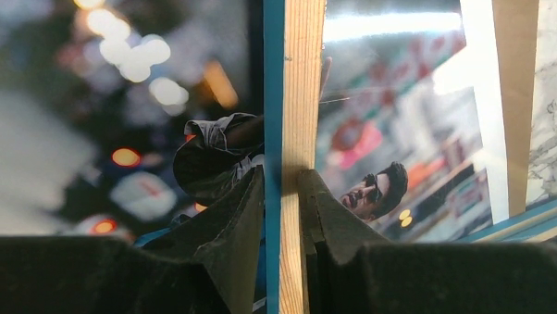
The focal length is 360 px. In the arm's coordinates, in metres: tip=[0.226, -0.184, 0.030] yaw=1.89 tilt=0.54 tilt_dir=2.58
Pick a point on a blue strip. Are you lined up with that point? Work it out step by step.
Blue strip: pixel (272, 169)
Where the gripper would land: (279, 173)
Error right in the image ≈ -0.001 m
Error up in the image ≈ -0.004 m
Image right, in the arm's axes = (cos(yaw), sin(yaw)) = (cos(1.89), sin(1.89)) = (-0.314, 0.949)
Image up, in the arm's axes = (-sin(yaw), cos(yaw)) = (-0.949, -0.314)
Move = error right × image right + error up × image up = -0.001 × (-0.314, 0.949) + (-0.004) × (-0.949, -0.314) = (0.004, 0.000) m
Goal = tip + move = (0.226, -0.184) + (0.004, 0.000) = (0.230, -0.184) m
Length of the move = √(0.004² + 0.000²) = 0.004 m
Lined up (within 0.02 m)? 0.004 < 0.02, so yes
